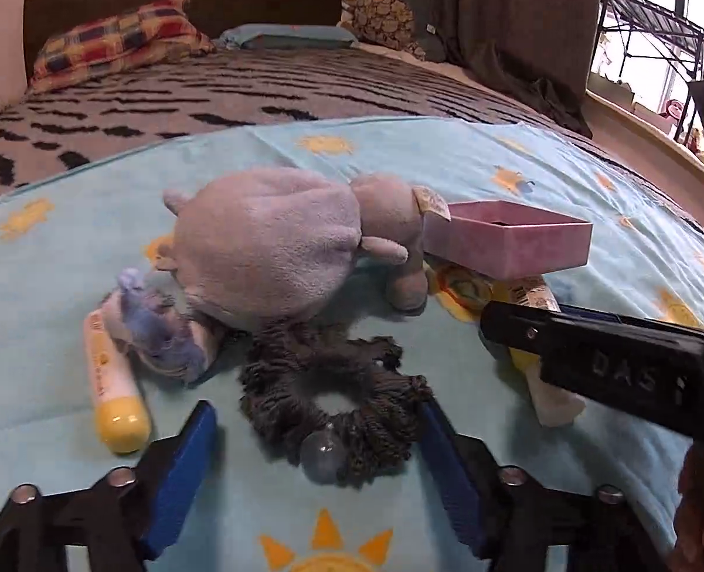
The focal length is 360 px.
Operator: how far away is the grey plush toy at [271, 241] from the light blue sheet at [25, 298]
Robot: 0.166 m
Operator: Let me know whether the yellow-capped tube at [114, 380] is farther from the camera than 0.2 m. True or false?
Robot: false
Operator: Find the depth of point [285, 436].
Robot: 0.111 m
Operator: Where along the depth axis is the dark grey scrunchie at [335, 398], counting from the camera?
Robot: 0.134 m
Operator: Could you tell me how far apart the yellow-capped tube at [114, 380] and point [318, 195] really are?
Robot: 0.107 m
